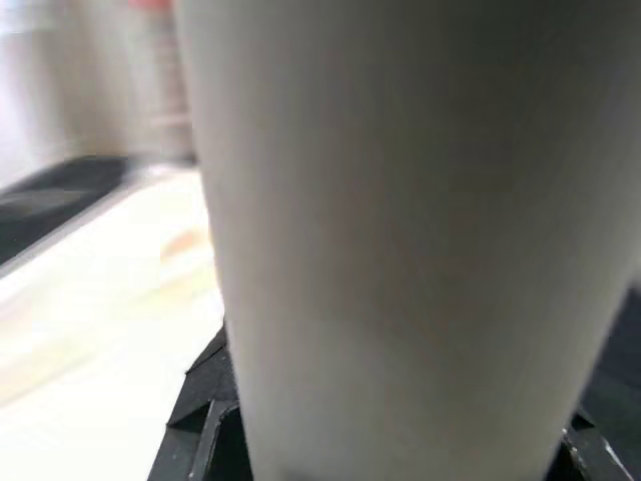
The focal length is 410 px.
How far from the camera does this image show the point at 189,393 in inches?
2.61

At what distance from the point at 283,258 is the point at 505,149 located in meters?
0.028

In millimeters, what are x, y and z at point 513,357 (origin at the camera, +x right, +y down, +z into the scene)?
(25, 15, 53)

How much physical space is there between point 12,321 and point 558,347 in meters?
0.340

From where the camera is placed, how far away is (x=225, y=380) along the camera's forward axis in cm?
6.7

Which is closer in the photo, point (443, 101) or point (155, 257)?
point (443, 101)

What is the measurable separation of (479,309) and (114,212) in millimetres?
414

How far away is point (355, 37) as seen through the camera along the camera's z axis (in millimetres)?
39

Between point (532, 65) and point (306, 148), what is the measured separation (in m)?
0.024

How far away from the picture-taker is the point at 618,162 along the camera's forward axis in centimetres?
4.4

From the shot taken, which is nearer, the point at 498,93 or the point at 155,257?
the point at 498,93

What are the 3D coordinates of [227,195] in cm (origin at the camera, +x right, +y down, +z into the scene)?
(-1.2, -0.6, 5.2)

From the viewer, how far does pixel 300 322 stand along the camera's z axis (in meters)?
0.054

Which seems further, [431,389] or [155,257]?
[155,257]

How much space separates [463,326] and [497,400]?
0.015 metres

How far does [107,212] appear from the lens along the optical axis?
1.301 ft

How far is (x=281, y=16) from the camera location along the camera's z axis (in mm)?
40

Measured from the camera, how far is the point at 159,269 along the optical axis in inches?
12.11

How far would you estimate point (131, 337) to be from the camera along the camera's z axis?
0.256 metres

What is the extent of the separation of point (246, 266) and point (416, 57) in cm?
3.3

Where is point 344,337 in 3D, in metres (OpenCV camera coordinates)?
(0.003, 0.013, 0.053)
